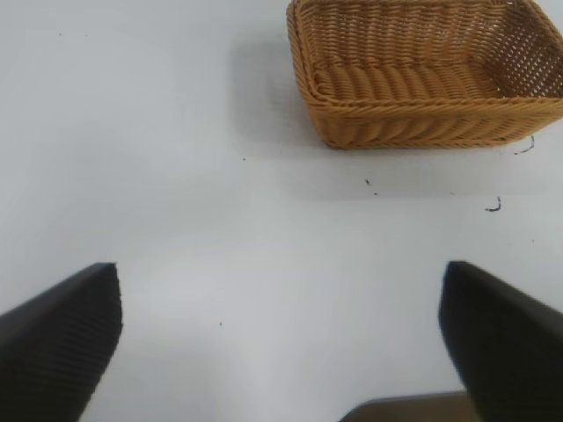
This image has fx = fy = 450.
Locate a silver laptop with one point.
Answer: Not in this picture.
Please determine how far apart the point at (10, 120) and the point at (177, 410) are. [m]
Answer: 0.31 m.
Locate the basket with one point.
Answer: (413, 123)
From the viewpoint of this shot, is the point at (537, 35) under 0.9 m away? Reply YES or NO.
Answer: YES.
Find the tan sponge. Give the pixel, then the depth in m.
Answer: Not in this picture.
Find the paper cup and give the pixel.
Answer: Paper cup not visible.
